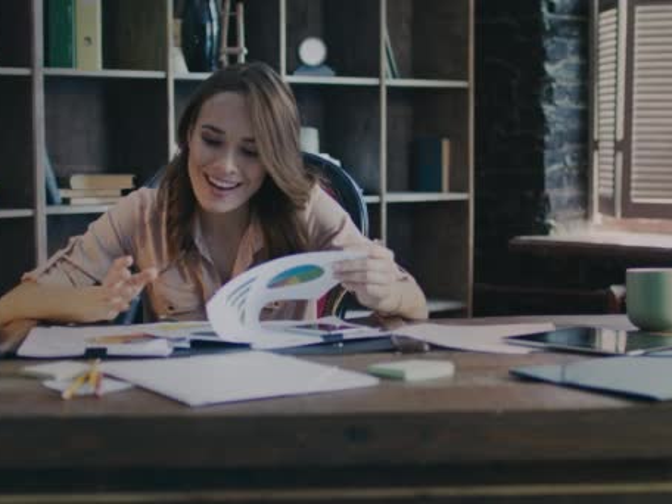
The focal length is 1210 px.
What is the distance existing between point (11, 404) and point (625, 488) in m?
0.73

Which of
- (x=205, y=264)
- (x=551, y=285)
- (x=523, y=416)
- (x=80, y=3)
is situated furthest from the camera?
(x=551, y=285)

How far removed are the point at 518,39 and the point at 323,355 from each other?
303cm

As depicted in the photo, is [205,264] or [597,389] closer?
[597,389]

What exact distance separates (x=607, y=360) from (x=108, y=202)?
98.7 inches

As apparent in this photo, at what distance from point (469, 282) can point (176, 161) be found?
224cm

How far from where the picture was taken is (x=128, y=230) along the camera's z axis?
8.42 feet

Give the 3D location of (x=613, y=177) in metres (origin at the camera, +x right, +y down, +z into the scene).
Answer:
(1.04, -0.28, 4.56)

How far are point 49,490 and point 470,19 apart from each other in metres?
3.45

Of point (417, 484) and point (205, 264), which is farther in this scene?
point (205, 264)

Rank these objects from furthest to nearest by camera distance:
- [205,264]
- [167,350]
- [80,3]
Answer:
[80,3] > [205,264] > [167,350]

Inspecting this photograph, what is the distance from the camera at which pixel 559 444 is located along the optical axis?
140cm

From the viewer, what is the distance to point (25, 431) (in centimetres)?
134

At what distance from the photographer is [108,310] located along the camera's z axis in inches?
81.9

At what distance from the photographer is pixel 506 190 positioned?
15.4ft

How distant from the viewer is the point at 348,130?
4.62 meters

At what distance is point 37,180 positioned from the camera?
3.71m

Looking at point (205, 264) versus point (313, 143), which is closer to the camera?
point (205, 264)

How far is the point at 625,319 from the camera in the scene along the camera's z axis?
2.27m

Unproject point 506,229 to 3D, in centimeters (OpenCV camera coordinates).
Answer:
(66, -9, 469)

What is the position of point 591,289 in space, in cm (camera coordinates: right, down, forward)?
(93, 14, 445)

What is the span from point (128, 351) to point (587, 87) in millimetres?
3236

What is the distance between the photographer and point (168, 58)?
153 inches
